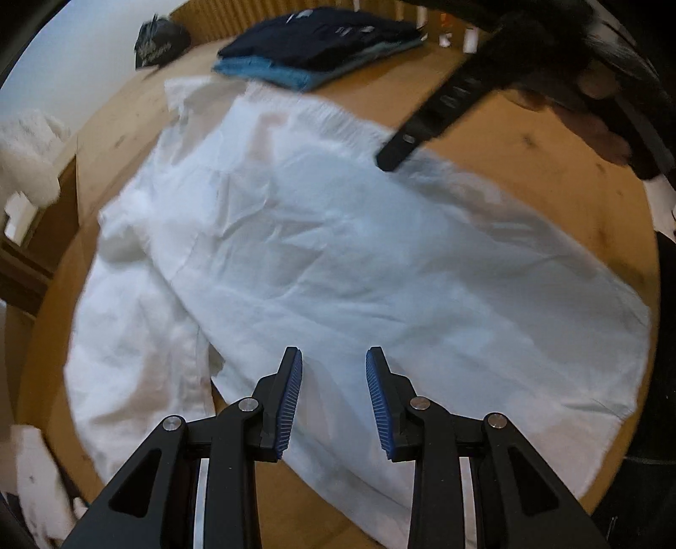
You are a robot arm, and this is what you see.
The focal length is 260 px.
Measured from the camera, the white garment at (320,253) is 0.172 metres away.
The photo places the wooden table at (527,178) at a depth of 0.178 metres.
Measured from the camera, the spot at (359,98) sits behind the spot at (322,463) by 0.114 metres.
